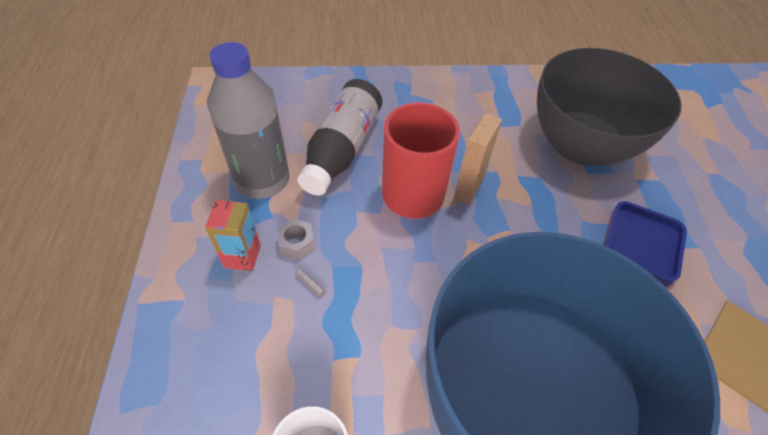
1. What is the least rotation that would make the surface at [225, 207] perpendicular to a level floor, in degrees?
90
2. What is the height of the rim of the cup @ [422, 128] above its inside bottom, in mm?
90
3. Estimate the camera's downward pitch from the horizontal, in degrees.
54
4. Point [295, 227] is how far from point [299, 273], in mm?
47
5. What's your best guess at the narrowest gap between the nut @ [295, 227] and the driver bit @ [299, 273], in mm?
12
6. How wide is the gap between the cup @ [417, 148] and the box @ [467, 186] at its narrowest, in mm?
8
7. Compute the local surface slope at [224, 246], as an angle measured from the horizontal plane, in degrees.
90
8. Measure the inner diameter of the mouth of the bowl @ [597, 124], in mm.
137
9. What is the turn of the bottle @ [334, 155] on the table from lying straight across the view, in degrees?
71
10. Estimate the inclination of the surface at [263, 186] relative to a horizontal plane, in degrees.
89
